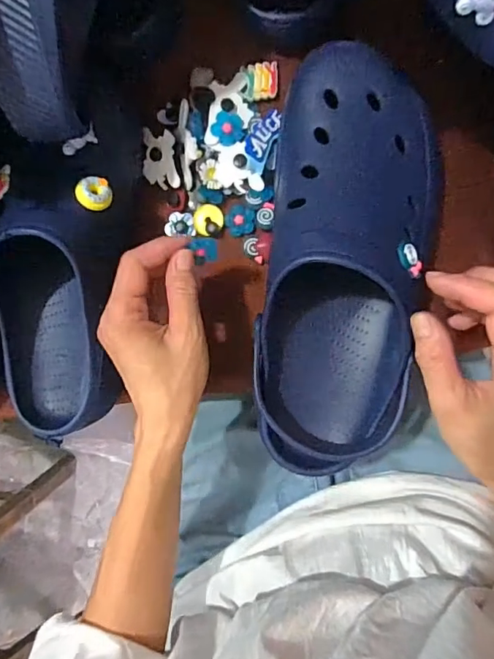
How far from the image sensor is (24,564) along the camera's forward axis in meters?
1.225

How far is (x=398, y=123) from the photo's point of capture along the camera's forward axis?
339 mm

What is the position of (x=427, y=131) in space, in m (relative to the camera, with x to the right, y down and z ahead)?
(0.125, -0.137, 0.343)

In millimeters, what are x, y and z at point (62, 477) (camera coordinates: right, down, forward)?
(-392, 315, 1055)

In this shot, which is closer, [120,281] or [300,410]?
[120,281]

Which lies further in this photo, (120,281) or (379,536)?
(379,536)

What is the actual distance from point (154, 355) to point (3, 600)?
4.003 feet

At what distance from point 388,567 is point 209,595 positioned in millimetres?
152

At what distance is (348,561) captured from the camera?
16.07 inches

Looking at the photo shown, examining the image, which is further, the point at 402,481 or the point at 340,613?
the point at 402,481

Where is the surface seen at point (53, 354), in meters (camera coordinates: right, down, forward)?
(-0.159, 0.021, 0.409)

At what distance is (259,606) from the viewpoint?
1.187ft

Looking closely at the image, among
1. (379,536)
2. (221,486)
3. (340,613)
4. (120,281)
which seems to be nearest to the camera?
(120,281)

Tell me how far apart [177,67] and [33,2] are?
0.162 meters

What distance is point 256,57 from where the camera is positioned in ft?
1.345

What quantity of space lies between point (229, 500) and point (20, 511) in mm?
634

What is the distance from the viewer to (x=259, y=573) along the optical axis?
16.47 inches

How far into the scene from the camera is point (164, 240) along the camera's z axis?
0.322m

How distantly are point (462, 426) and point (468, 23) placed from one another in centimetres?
21.8

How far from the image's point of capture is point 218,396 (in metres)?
0.506

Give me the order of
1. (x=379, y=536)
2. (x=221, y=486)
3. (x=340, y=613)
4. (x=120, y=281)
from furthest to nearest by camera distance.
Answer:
1. (x=221, y=486)
2. (x=379, y=536)
3. (x=340, y=613)
4. (x=120, y=281)

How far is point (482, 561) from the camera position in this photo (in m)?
0.417

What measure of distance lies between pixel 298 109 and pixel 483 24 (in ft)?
0.402
